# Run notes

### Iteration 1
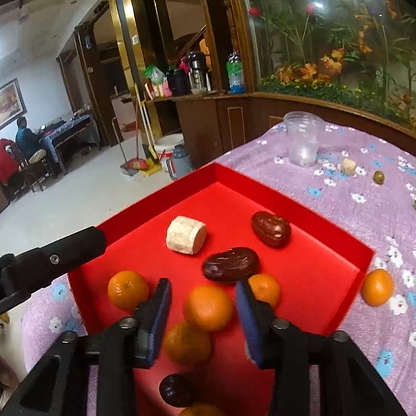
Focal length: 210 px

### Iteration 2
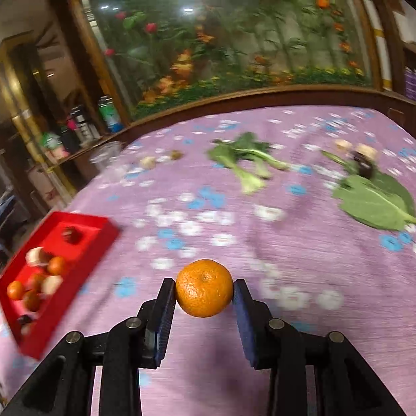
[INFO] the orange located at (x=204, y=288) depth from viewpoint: 108 millimeters.
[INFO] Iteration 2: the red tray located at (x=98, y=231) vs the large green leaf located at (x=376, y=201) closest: The large green leaf.
